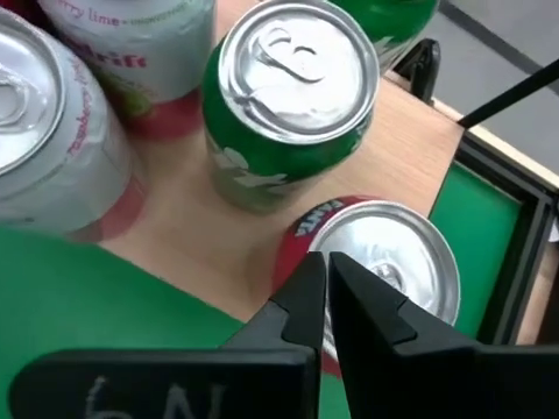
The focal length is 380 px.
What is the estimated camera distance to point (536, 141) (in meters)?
1.346

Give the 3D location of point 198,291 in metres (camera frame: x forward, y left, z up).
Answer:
(0.223, 0.047, -0.048)

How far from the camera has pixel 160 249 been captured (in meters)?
0.222

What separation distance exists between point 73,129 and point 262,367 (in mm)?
107

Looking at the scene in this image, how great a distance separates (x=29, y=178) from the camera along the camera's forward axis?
0.113 meters

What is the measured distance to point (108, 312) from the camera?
0.255 metres

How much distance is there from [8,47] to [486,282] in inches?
13.10

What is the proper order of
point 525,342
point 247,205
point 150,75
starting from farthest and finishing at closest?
point 525,342 → point 247,205 → point 150,75

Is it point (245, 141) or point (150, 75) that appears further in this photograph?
point (150, 75)

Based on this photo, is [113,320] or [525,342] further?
[525,342]

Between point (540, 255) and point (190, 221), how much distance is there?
0.279 meters

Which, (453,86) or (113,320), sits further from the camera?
(453,86)

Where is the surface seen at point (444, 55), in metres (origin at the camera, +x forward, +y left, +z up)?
(1.344, -0.603, 0.565)

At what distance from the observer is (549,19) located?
4.816ft

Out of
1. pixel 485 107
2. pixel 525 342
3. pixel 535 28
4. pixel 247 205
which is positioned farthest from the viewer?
pixel 535 28

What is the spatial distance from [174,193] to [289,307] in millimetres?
173

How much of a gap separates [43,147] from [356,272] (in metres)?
0.093

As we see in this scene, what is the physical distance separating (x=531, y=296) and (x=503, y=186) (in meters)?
0.095

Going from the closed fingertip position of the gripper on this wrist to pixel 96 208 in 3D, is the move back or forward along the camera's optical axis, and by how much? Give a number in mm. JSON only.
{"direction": "forward", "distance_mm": 47}

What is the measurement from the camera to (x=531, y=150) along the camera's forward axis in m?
1.336

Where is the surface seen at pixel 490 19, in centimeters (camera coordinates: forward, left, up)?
(141.4, -82.2, 74.1)

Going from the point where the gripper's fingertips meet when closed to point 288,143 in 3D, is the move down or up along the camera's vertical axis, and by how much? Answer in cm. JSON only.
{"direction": "up", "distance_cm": 3.9}

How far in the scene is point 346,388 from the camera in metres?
0.085

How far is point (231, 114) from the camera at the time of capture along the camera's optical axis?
11.8 centimetres

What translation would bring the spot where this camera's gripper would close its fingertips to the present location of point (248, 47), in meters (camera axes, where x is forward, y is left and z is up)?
(0.011, 0.025, 0.069)

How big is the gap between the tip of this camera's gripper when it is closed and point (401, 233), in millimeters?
36

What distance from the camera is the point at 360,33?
0.418 ft
